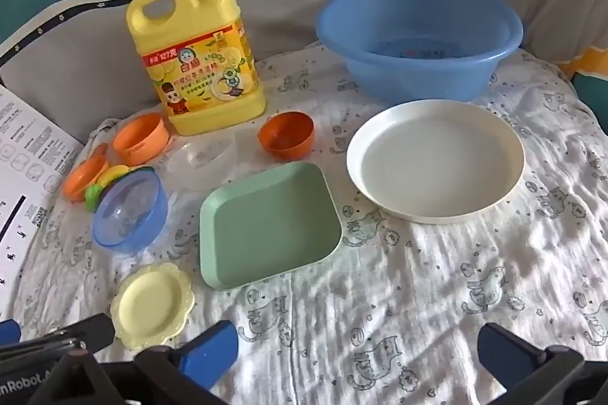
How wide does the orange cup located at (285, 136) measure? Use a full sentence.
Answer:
The orange cup located at (285, 136) has a width of 66mm.
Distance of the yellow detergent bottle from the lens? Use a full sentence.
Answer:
From the lens, the yellow detergent bottle is about 399mm away.
